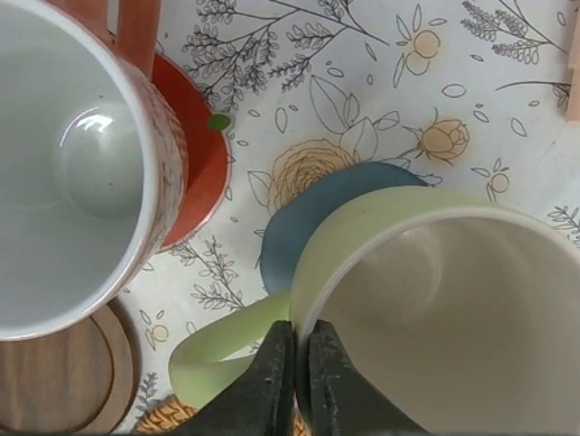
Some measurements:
I'm wondering how far the surface at x=366, y=47 is from the surface at x=486, y=280.
A. 2 inches
B. 4 inches
B
I'm wondering how far the surface at x=188, y=20 is from the surface at x=514, y=383.
A. 23 inches
B. 7 inches
C. 4 inches
D. 13 inches
B
I'm wondering how far the surface at x=342, y=154 is from the surface at x=163, y=384.
A. 5 inches
B. 9 inches
C. 30 inches
D. 17 inches
A
